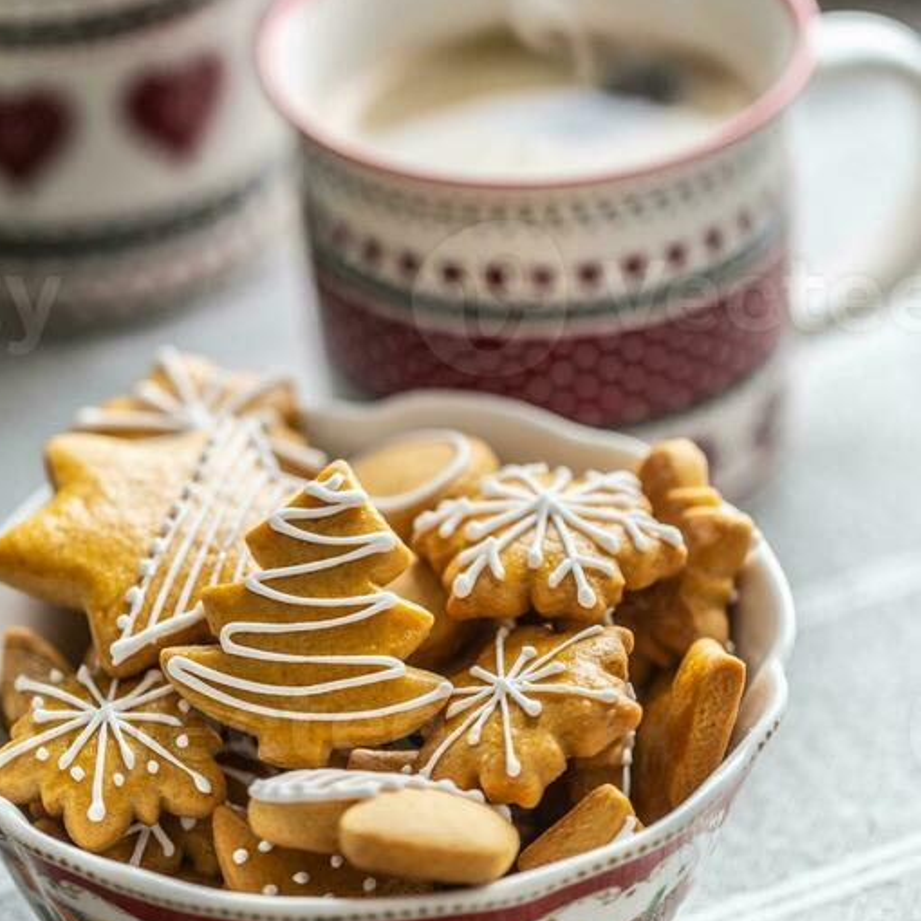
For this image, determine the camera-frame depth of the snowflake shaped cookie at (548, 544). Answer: 49.0 centimetres from the camera.
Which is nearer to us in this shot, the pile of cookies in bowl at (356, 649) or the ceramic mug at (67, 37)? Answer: That would be the pile of cookies in bowl.
